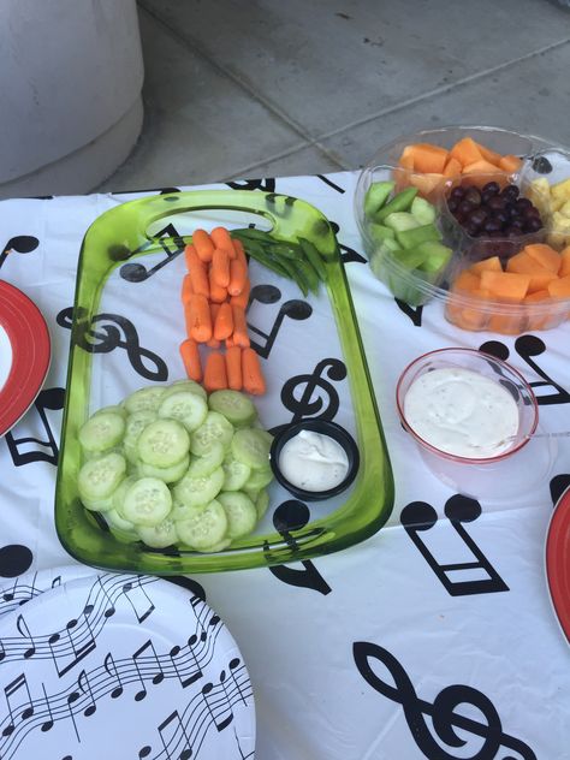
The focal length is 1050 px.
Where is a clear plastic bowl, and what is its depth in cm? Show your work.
Location: (490, 370)
Edges: (453, 348), (486, 474)
Size in the image = √((486 − 453)² + (474 − 348)²) = 130 px
Real size ≈ 12.0 cm
Distance from the camera = focal length × real size / size in the image = 1050 × 12.0 / 130 = 96.9 cm
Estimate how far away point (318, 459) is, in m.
0.912
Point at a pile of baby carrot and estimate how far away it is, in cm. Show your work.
Location: (218, 315)
Edges: (212, 230), (226, 387)
Size in the image = √((226 − 212)² + (387 − 230)²) = 158 px
Real size ≈ 15.8 cm
Distance from the camera = focal length × real size / size in the image = 1050 × 15.8 / 158 = 105.0 cm
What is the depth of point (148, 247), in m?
1.139
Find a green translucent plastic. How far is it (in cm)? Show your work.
Location: (247, 551)
Edges: (178, 194), (250, 565)
Size in the image = √((250 − 178)² + (565 − 194)²) = 378 px
Real size ≈ 34.0 cm
Distance from the camera = focal length × real size / size in the image = 1050 × 34.0 / 378 = 94.4 cm
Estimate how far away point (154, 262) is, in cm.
112.6
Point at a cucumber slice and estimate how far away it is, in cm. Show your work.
Location: (164, 443)
Edges: (137, 451), (188, 434)
Size in the image = √((188 − 137)² + (451 − 434)²) = 54 px
Real size ≈ 4.4 cm
Distance from the camera = focal length × real size / size in the image = 1050 × 4.4 / 54 = 85.6 cm
